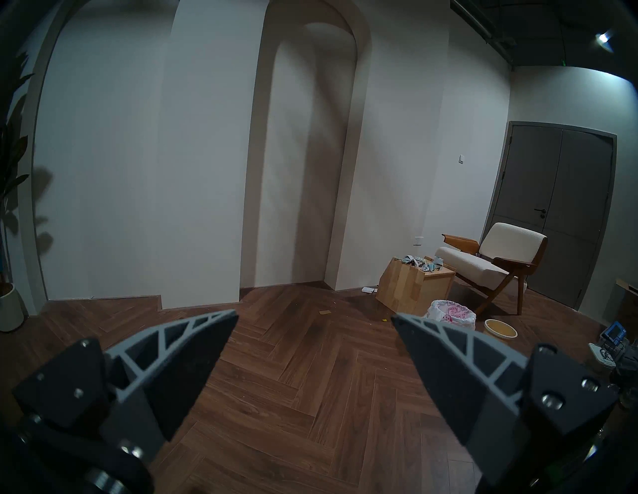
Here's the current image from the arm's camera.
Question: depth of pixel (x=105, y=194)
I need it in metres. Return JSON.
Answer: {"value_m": 1.25}

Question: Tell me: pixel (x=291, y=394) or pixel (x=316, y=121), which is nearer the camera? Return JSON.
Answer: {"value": "pixel (x=291, y=394)"}

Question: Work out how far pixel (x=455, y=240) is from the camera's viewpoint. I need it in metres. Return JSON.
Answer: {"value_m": 2.25}

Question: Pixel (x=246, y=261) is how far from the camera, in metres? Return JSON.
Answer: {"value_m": 1.80}

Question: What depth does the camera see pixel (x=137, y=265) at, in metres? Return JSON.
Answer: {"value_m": 1.45}

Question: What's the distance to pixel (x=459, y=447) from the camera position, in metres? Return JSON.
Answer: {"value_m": 0.78}

